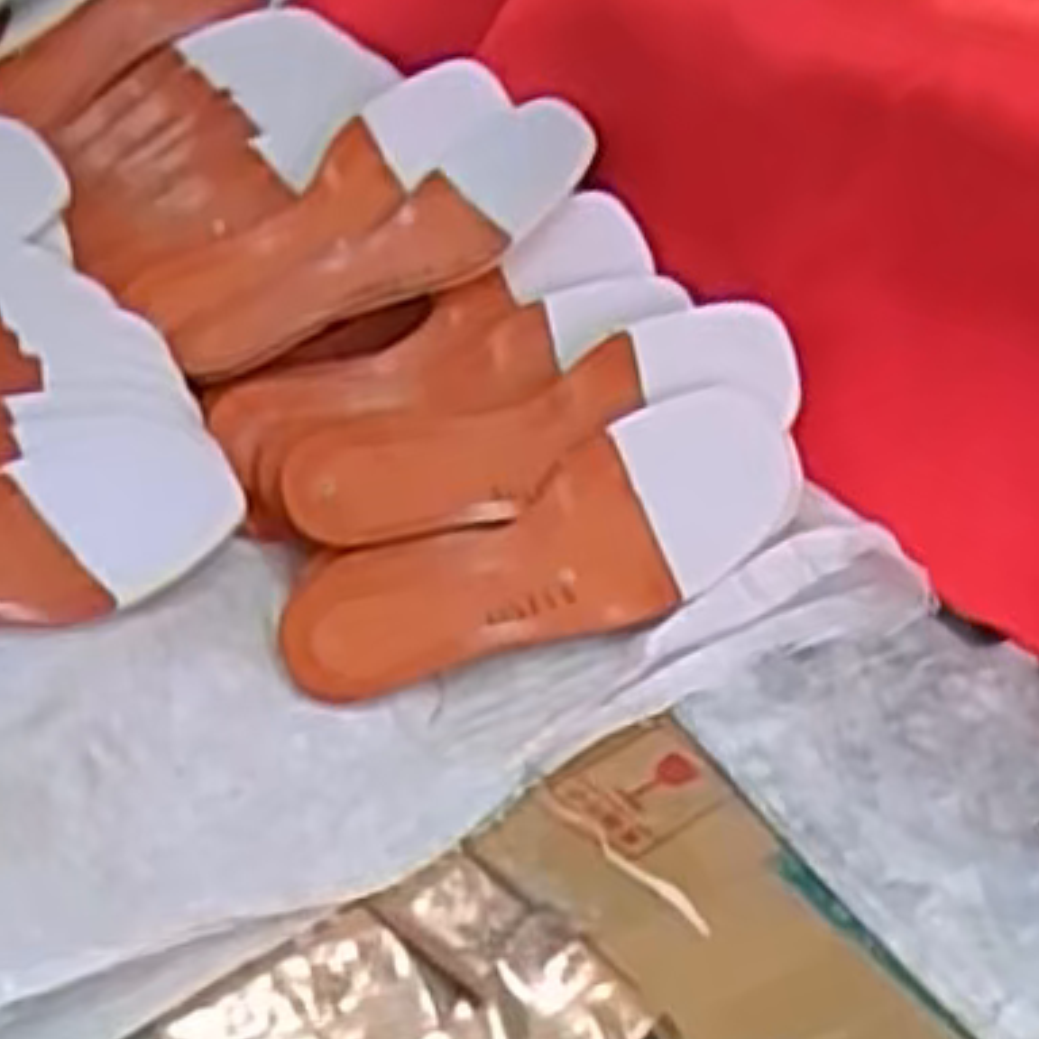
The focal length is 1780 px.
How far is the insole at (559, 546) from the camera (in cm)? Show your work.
Endpoints: (288, 675), (795, 451)
Real span ≈ 22.8 cm
Apparent span = √((795 − 288)² + (675 − 451)²) = 554 px
Depth = focal length × real span / apparent span = 1780 × 22.8 / 554 = 73.3 cm
